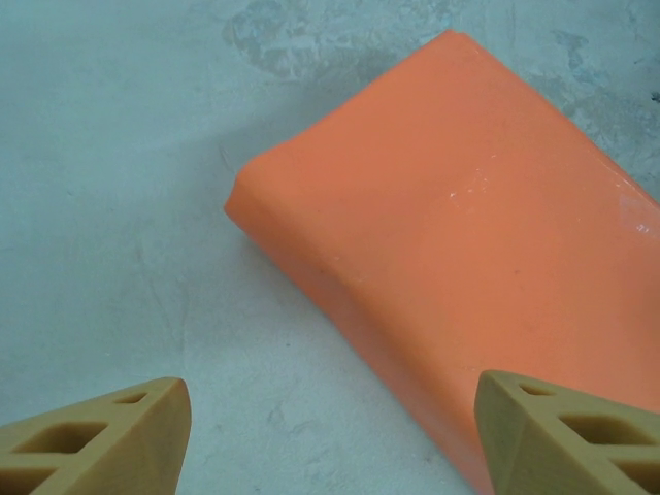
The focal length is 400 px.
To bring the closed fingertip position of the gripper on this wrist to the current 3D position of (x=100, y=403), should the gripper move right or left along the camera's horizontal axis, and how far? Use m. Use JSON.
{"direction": "left", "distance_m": 0.045}

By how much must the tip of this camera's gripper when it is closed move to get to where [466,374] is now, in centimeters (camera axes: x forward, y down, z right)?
(6.0, 1.6, 5.3)

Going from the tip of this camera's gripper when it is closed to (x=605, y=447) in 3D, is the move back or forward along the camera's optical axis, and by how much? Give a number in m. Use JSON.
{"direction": "back", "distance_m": 0.034}

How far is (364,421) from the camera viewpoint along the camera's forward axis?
0.682 ft

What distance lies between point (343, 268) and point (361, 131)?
0.07 m

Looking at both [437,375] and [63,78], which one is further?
[63,78]

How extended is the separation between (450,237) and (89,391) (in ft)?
0.60

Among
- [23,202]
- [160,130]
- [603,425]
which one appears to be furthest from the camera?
[160,130]

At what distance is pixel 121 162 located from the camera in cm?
23.6

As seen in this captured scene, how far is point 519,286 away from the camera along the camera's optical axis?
16.7cm

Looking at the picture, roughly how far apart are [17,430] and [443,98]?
19.9 centimetres

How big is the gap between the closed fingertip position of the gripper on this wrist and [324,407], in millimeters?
124

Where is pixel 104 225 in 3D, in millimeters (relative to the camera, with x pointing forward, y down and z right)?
(222, -11, -123)

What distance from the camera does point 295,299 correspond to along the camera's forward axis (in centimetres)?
22.4

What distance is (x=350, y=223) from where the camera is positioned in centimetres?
16.9

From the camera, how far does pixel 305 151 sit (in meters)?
0.18

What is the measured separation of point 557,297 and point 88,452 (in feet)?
0.56

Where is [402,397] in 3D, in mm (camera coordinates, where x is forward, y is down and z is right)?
(200, 76, 38)

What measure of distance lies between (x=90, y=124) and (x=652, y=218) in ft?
1.01

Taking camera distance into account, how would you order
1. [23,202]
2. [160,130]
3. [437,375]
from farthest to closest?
[160,130] > [23,202] > [437,375]

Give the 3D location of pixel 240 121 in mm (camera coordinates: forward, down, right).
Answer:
(259, -80, -55)

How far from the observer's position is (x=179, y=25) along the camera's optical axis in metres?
0.28

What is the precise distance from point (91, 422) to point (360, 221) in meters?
0.12

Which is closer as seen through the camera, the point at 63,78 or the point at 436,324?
the point at 436,324

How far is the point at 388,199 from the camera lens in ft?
0.57

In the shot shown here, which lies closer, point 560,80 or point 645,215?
point 645,215

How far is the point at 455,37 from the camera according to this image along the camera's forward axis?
8.43 inches
